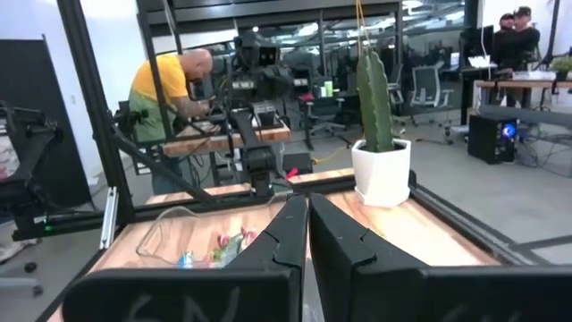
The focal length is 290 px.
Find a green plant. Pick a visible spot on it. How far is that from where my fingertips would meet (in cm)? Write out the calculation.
Where the fingertips would meet: at (312, 208), depth ≈ 10.9 cm
Green plant: at (372, 80), depth ≈ 64.3 cm
Forward = object depth − fingertip depth = 64.3 − 10.9 = 53.4 cm
Right of the fingertips ≈ 18.4 cm
Down from the fingertips ≈ -19.2 cm
Distance = √(forward² + right² + down²) = √(53.4² + 18.4² + (-19.2)²) = 59.7 cm
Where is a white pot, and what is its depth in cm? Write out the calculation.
Pixel: (380, 168)
Opposite edges: (354, 173), (408, 173)
Apparent size = 408 − 354 = 54 px
Physical size ≈ 12.5 cm
Depth = focal length × physical size / apparent size = 290 × 12.5 / 54 = 67.1 cm
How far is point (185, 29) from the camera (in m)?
4.776
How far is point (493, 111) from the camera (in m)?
3.232
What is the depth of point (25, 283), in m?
1.851
